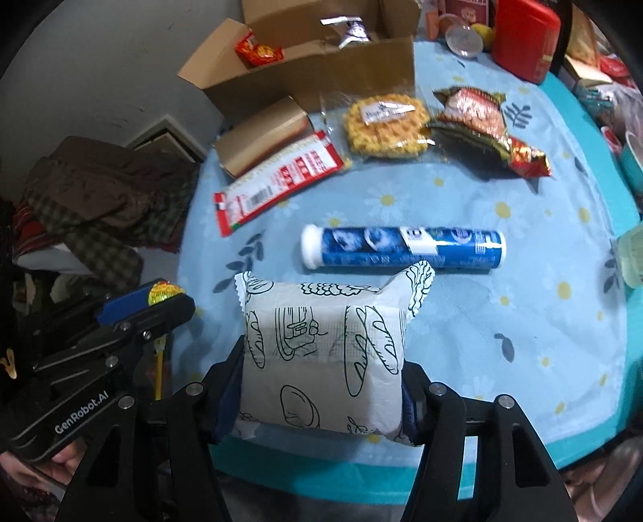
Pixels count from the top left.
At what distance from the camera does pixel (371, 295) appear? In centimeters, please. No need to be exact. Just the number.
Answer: 9
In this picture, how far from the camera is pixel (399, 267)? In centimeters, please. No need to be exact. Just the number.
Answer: 17
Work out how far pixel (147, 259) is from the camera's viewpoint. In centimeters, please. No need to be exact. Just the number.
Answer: 64
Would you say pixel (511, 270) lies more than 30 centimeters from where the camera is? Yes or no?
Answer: no
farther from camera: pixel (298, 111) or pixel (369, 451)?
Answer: pixel (298, 111)
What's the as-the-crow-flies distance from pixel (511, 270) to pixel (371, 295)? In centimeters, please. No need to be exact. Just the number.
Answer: 15
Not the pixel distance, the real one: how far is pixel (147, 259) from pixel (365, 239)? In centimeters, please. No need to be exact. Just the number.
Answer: 73
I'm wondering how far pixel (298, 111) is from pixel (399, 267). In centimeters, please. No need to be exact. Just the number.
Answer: 17
